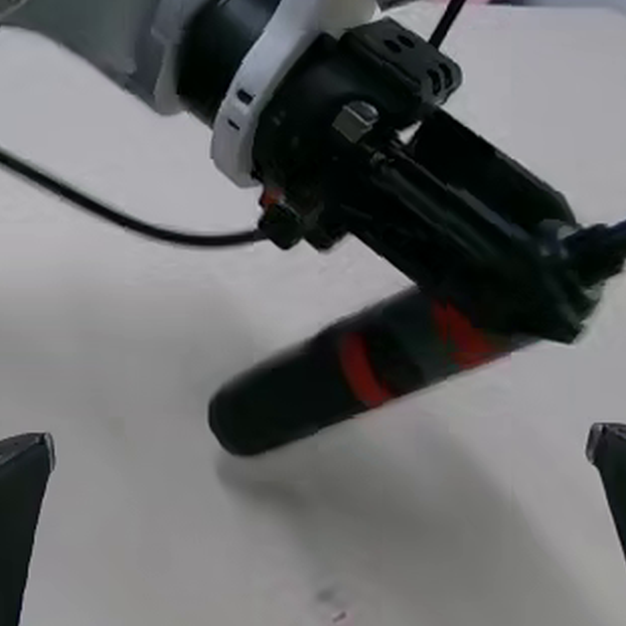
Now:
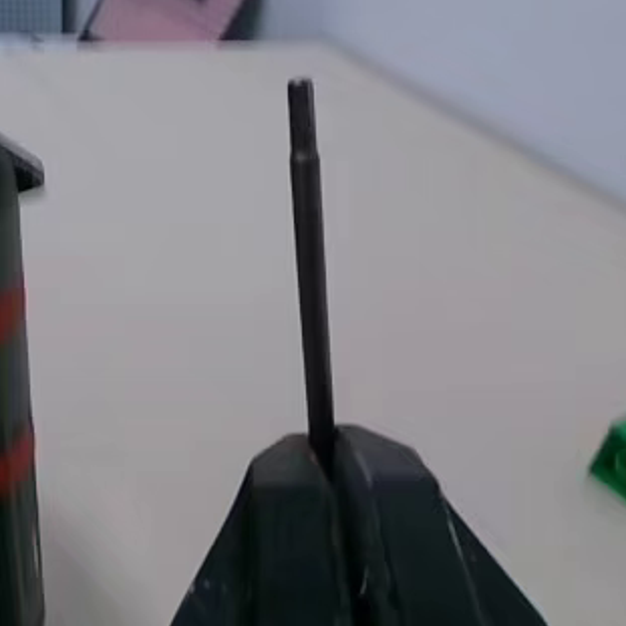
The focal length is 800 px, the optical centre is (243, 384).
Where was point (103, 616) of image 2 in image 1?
[447, 579]
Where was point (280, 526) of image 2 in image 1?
on the gripper
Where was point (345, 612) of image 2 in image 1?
on the gripper
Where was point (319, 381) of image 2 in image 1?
on the gripper
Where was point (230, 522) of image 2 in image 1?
on the gripper
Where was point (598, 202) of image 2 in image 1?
out of view
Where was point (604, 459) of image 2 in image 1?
out of view
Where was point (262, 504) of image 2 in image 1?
on the gripper
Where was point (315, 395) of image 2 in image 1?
on the gripper
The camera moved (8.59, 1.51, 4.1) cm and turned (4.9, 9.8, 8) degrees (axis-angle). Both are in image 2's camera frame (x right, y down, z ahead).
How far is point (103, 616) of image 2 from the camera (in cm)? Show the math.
Same point in image 1: (447, 579)
Lens distortion: small
Without the rotation = (447, 579) rotated by (-4.9, -9.8, -8) degrees = (339, 625)
Shift in x = 339 - 103 = 236 px
Pixels from centre = 339 - 243 = 96 px
Depth = (focal length * move right - pixels from centre * move ahead) / shift = (800 * 8.59 - 96 * 4.1) / 236 = (6872 - 393.6) / 236 = 6478.4 / 236 = 27.5 cm
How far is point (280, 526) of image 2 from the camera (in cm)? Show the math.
Same point in image 1: it moves with the camera, so can't triangulate
Estimated depth ~ 7.2 cm
